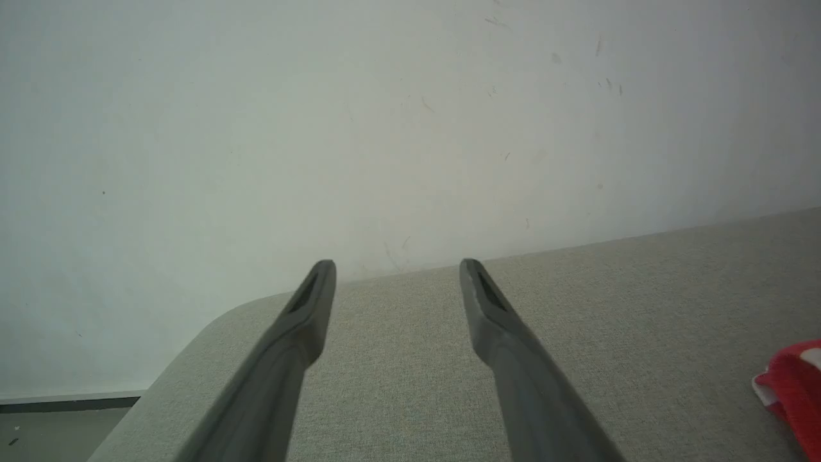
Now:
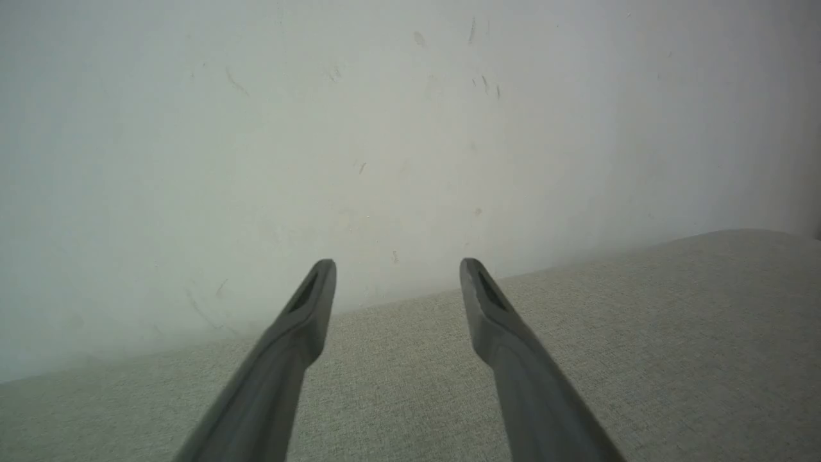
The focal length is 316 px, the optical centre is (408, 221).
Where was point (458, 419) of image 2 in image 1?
[593, 303]
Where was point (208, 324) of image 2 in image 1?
[395, 266]
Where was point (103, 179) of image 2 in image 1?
[345, 169]
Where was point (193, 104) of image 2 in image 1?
[400, 120]
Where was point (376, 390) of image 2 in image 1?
[536, 290]
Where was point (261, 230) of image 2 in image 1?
[434, 202]
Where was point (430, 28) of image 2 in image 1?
[564, 48]
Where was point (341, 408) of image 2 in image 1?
[517, 297]
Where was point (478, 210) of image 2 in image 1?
[600, 187]
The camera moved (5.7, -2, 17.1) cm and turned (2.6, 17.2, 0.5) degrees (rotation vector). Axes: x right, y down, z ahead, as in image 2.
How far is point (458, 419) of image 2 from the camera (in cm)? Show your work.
Match in image 1: (593, 303)
Lens distortion: small
Without the rotation = (593, 303) rotated by (-2.6, -17.2, -0.5) degrees = (484, 307)
Parallax in y = 307 - 419 = -112 px
Pixels from centre = 307 - 221 = 86 px
Depth = (focal length · move down - pixels from centre · move ahead) / parallax = (316 · (-2) - 86 · 17.1) / (-112) = (-632 - 1470.6) / (-112) = -2102.6 / (-112) = 18.8 cm
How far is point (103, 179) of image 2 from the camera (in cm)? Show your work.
Match in image 1: (345, 169)
Lens distortion: too large to triangulate
Depth ≈ 32.3 cm
